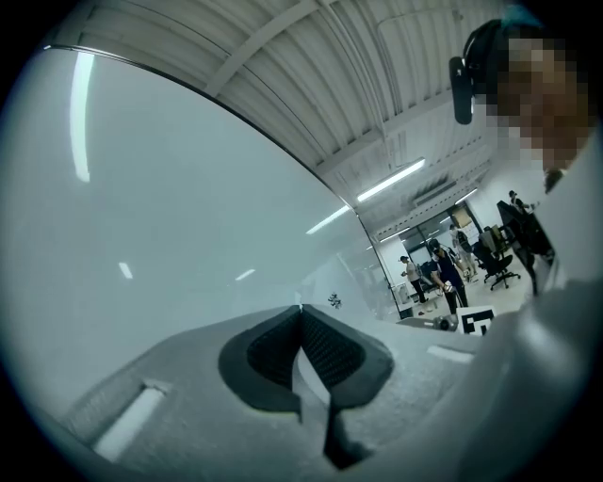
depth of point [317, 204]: 0.30 meters
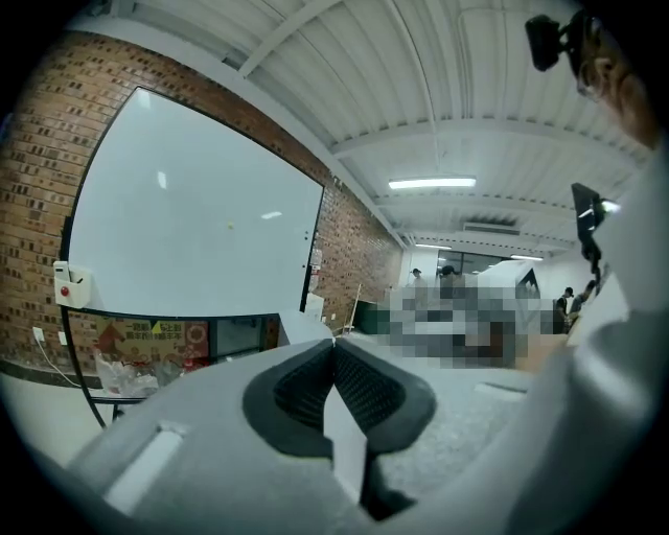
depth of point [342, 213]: 2.34 meters
